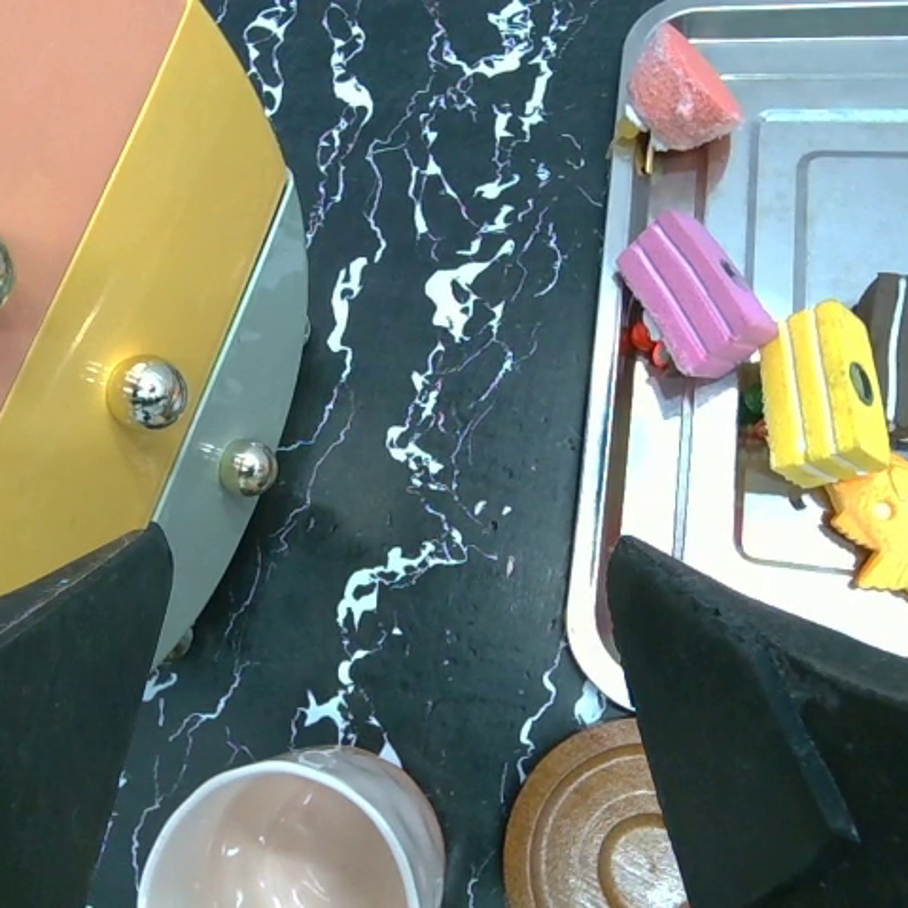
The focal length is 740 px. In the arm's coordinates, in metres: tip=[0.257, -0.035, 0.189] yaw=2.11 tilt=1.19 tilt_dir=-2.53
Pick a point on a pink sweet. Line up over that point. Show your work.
Pink sweet: pixel (681, 99)
Going straight down, the gripper lands at: (460, 629)
Gap right in the image: about 0.104 m
Gap up in the image: about 0.216 m
Image right, in the arm's axes = (cos(yaw), sin(yaw)) = (cos(2.11), sin(2.11)) = (-0.513, 0.858)
Image up, in the arm's axes = (-sin(yaw), cos(yaw)) = (-0.858, -0.513)
Move = gap right * image right + gap up * image up = 0.104 * (-0.513, 0.858) + 0.216 * (-0.858, -0.513) = (-0.239, -0.022) m
New position = tip + move = (0.257, -0.035) + (-0.239, -0.022) = (0.018, -0.057) m
Length of the move = sqrt((-0.239)^2 + (-0.022)^2) = 0.240 m
Lined up before the move (within 0.02 m)? 0.240 >= 0.02, so no
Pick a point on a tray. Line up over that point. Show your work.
Tray: pixel (867, 165)
Going straight down, the gripper lands at: (460, 629)
Gap right in the image: about 0.192 m
Gap up in the image: about 0.206 m
Image right, in the arm's axes = (cos(yaw), sin(yaw)) = (cos(2.11), sin(2.11)) = (-0.513, 0.858)
Image up, in the arm's axes = (-sin(yaw), cos(yaw)) = (-0.858, -0.513)
Move = gap right * image right + gap up * image up = 0.192 * (-0.513, 0.858) + 0.206 * (-0.858, -0.513) = (-0.275, 0.059) m
New position = tip + move = (0.257, -0.035) + (-0.275, 0.059) = (-0.018, 0.024) m
Length of the move = sqrt((-0.275)^2 + 0.059^2) = 0.281 m
Lined up before the move (within 0.02 m)? 0.281 >= 0.02, so no
